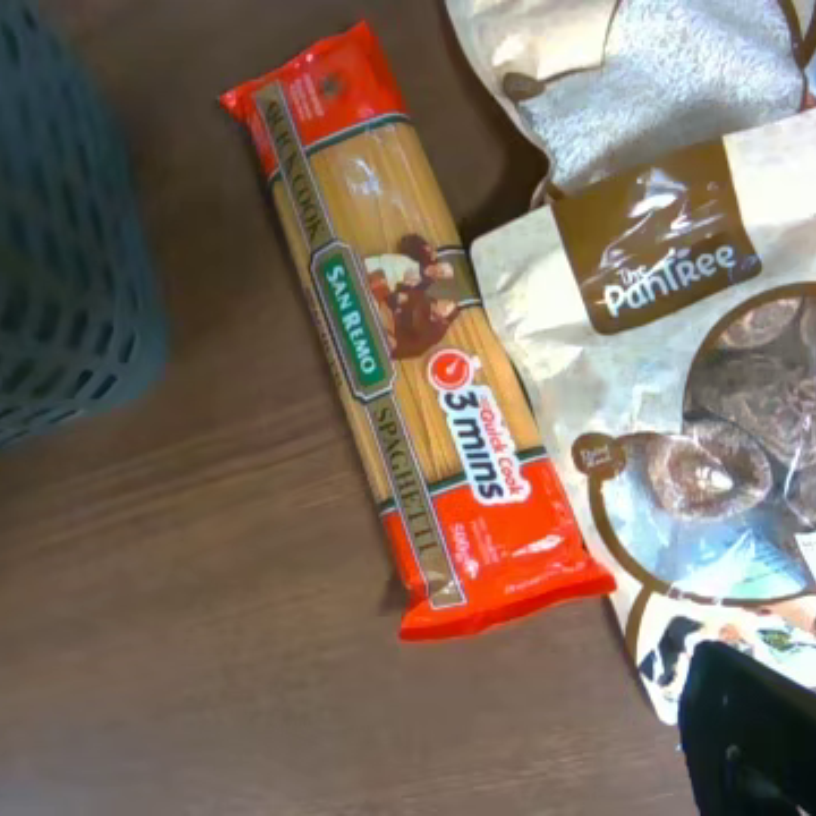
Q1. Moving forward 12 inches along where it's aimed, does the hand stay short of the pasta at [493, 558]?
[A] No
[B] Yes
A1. A

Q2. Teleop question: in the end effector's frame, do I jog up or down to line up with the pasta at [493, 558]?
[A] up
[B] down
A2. B

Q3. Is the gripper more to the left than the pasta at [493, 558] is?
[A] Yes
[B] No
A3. A

